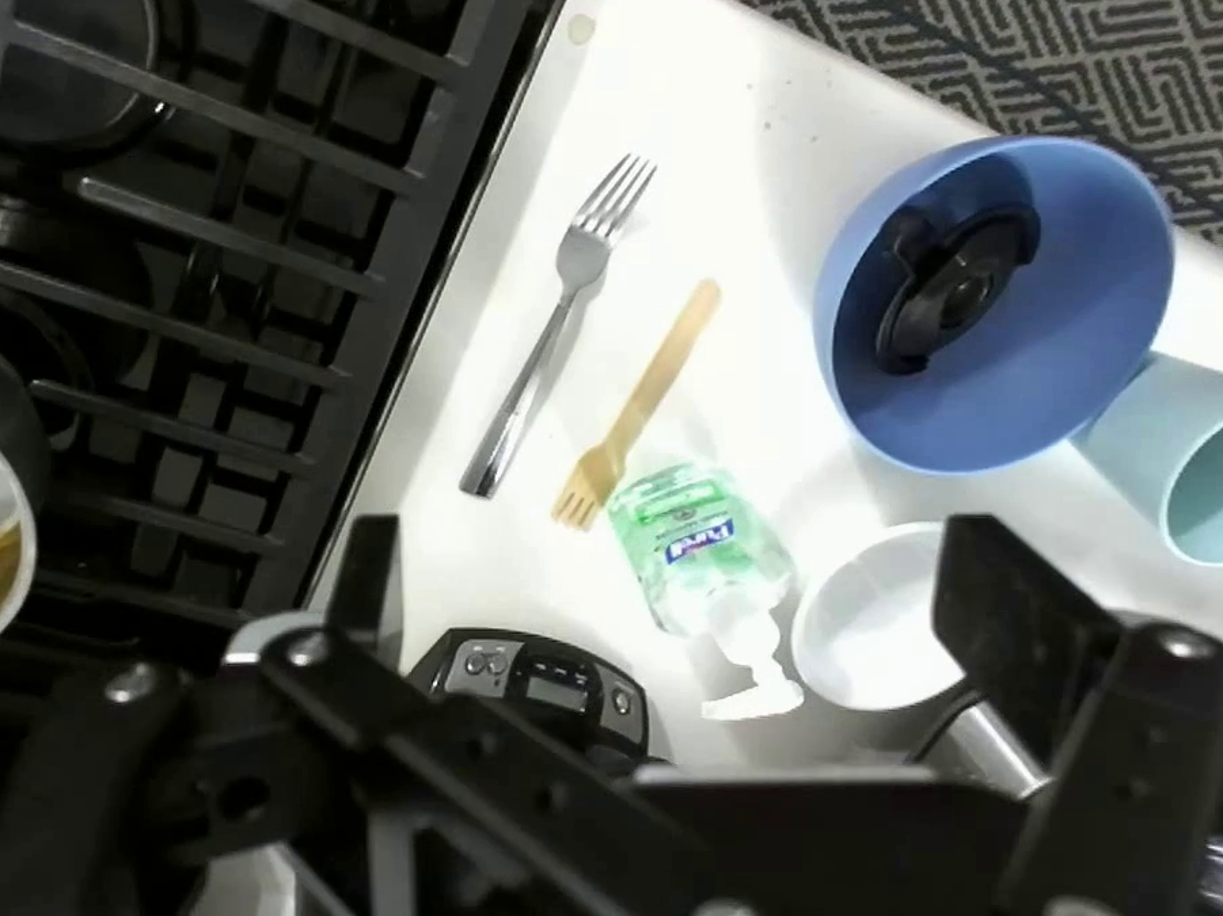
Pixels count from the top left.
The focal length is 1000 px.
Give your best guess for how wide the blue bowl is.
1) 40cm
2) 86cm
3) 18cm
Answer: 3
